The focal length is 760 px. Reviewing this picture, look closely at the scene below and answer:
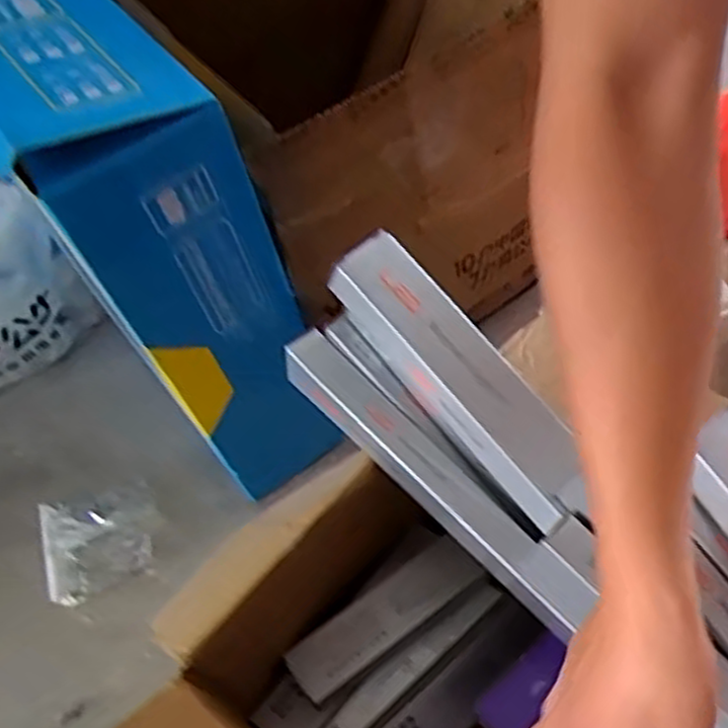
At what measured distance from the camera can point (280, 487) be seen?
0.83 m

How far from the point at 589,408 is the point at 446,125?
1.349ft

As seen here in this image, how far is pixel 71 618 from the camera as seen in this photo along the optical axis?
0.77 metres

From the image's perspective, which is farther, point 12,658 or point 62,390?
point 62,390

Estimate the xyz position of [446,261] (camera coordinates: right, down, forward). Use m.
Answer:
(0.090, -0.106, 0.813)

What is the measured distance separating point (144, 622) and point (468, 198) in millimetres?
526

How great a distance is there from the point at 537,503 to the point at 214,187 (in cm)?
31.0

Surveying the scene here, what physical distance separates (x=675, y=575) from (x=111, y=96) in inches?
17.12

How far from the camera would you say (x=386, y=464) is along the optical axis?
59.5 centimetres

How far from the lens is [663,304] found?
32.6 centimetres

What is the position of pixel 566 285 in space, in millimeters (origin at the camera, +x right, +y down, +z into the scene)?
(91, -35, 335)

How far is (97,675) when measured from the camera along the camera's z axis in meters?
0.74

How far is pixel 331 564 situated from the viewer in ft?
2.13

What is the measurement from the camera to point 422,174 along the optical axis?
0.71m

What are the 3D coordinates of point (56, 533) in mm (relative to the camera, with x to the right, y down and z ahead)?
(-307, 175, 809)

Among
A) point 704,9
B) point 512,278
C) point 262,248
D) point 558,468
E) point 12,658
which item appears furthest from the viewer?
point 512,278

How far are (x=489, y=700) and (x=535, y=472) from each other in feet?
0.68

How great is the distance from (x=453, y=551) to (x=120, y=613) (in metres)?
0.34

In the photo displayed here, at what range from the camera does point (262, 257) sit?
0.63m

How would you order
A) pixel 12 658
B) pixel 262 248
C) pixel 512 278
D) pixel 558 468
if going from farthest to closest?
pixel 512 278
pixel 12 658
pixel 262 248
pixel 558 468

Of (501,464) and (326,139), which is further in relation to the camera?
(326,139)

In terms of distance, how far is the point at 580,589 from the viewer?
49.9 centimetres

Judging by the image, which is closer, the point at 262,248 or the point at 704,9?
the point at 704,9
